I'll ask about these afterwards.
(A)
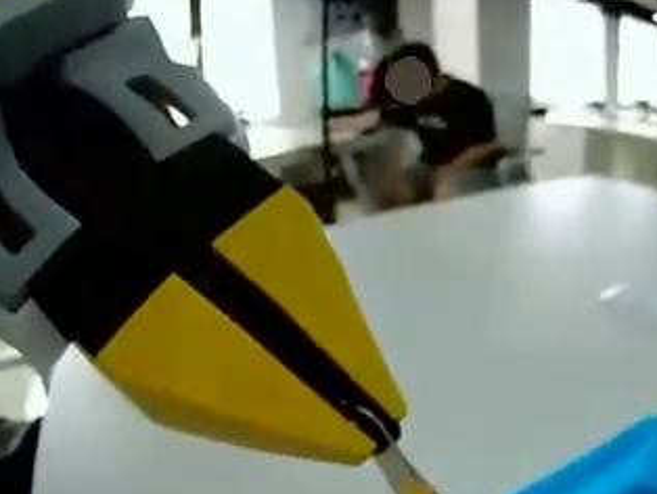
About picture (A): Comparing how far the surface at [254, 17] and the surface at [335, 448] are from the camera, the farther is the surface at [254, 17].
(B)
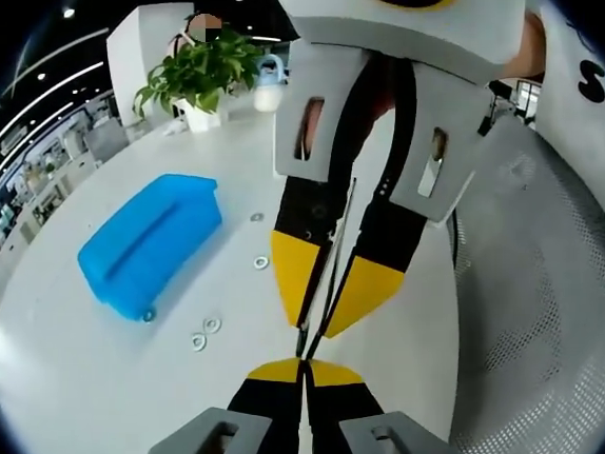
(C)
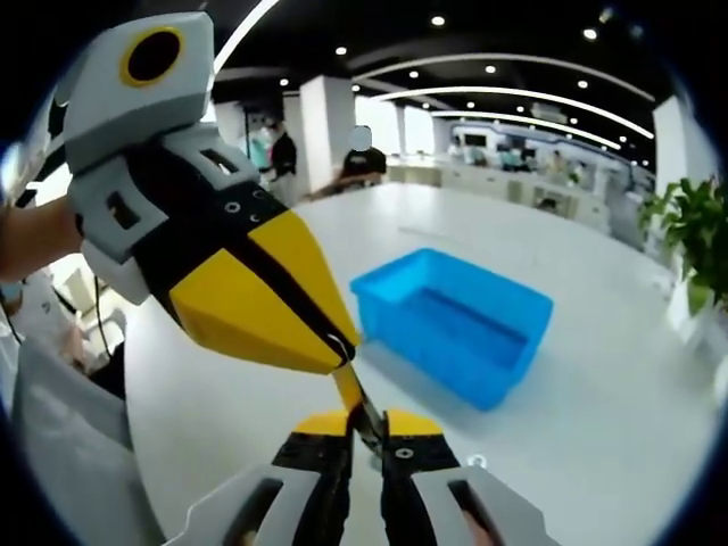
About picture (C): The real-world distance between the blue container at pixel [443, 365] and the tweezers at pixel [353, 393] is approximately 12 cm.
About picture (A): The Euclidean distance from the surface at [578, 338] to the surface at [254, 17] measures 371 cm.
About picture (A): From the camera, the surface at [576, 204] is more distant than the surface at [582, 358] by 41 cm.
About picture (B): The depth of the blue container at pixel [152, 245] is 17 cm.
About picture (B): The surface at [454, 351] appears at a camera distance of 13 cm.
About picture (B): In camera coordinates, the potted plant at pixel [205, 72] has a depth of 40 cm.
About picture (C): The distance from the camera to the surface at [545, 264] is 36 cm.
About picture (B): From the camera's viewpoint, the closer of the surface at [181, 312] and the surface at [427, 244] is the surface at [181, 312].
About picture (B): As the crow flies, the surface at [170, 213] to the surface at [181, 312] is 17 cm.
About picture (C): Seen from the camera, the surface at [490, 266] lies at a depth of 36 cm.
